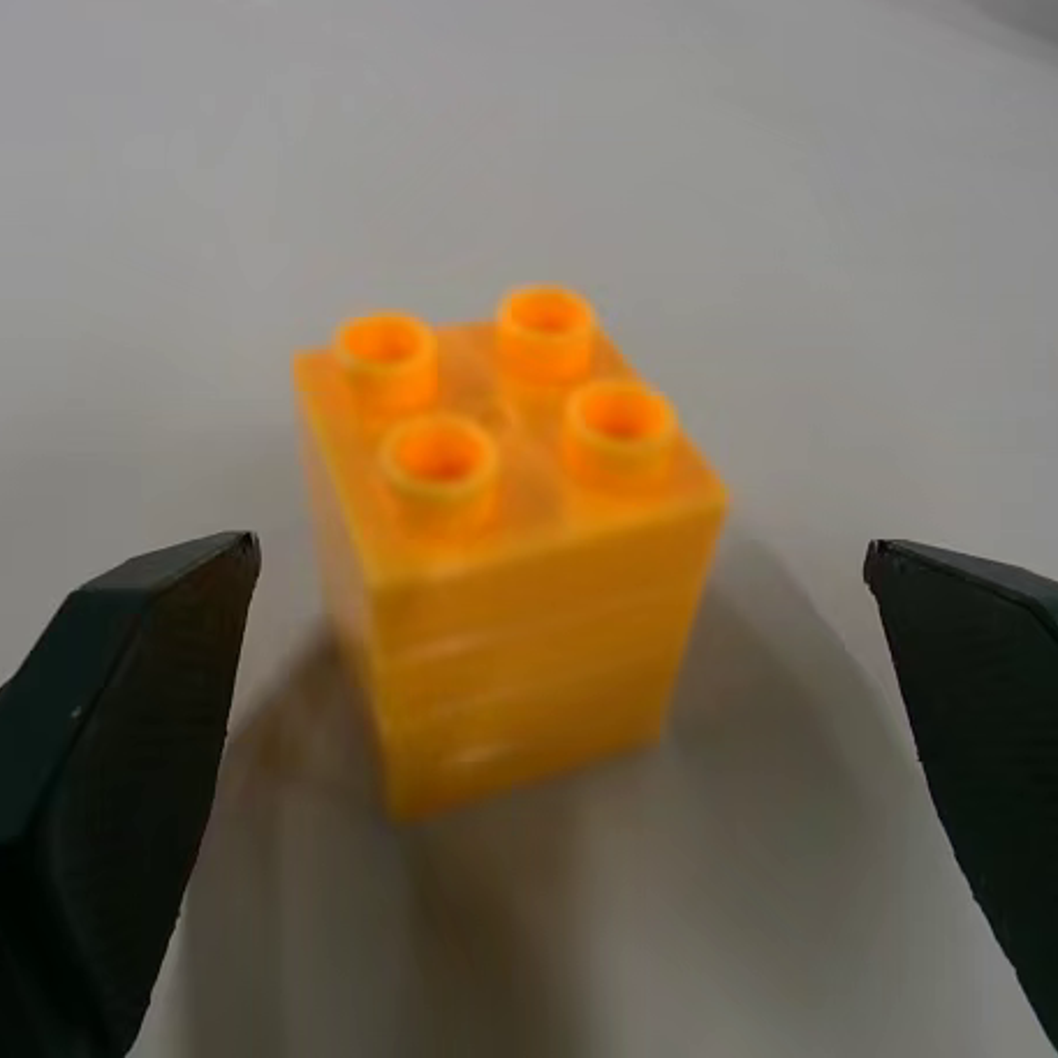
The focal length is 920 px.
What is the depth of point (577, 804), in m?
0.10
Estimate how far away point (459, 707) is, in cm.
9.2
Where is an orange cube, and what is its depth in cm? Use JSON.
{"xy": [508, 538], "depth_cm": 8.2}
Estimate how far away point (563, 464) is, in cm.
8.9
